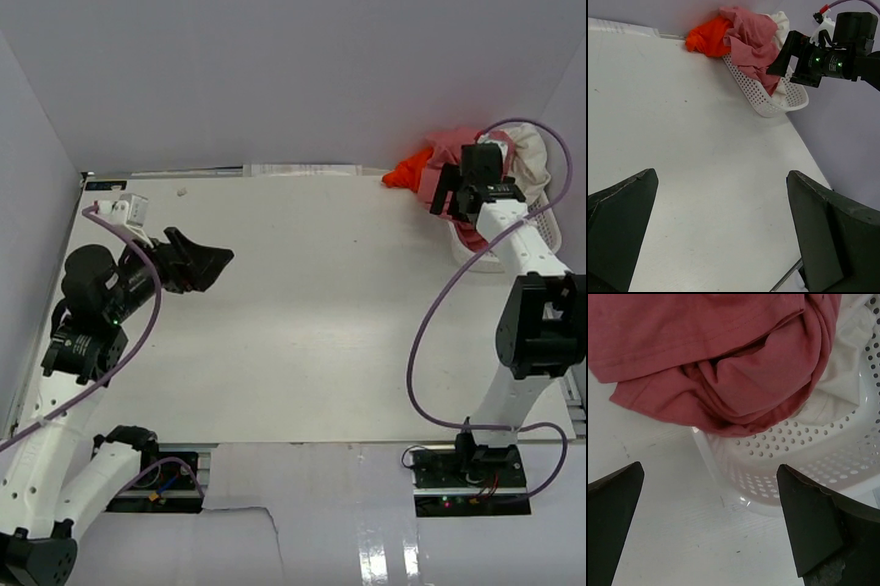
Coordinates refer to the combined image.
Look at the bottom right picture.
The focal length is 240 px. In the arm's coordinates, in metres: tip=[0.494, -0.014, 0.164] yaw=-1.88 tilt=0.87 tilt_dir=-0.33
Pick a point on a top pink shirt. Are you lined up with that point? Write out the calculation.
Top pink shirt: pixel (707, 367)
Going straight down, the gripper lands at: (710, 462)
Offset right in the picture: about -0.003 m
Offset up in the picture: about 0.079 m
Picture right, in the arm's axes = (cos(yaw), sin(yaw)) = (cos(-1.88), sin(-1.88)) = (-0.304, -0.953)
Picture up, in the arm's axes = (-sin(yaw), cos(yaw)) = (0.953, -0.304)
Move = offset right * picture right + offset up * picture up = -0.003 * (-0.304, -0.953) + 0.079 * (0.953, -0.304) = (0.076, -0.021) m
New position = tip + move = (0.494, -0.014) + (0.076, -0.021) = (0.570, -0.035) m
Length of the move = sqrt(0.076^2 + (-0.021)^2) = 0.079 m
Lined up (within 0.02 m)? 0.079 >= 0.02, so no
